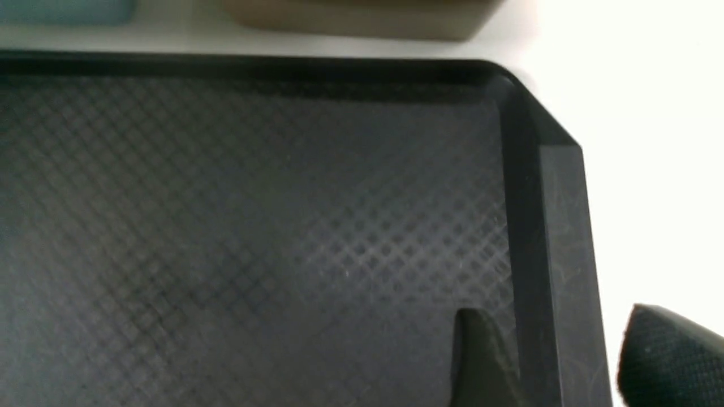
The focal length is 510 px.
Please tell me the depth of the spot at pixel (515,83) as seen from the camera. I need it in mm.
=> 322mm from the camera.
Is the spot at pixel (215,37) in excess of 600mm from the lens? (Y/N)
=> N
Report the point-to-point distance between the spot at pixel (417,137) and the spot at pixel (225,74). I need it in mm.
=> Estimated: 129mm.
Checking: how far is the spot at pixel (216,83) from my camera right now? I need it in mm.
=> Estimated at 329mm.
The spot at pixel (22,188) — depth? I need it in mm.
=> Its depth is about 304mm.
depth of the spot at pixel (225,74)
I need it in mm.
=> 329mm, roughly.
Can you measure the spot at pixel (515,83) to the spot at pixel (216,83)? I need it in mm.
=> It's about 189mm.
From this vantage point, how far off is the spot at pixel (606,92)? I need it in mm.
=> Estimated at 340mm.
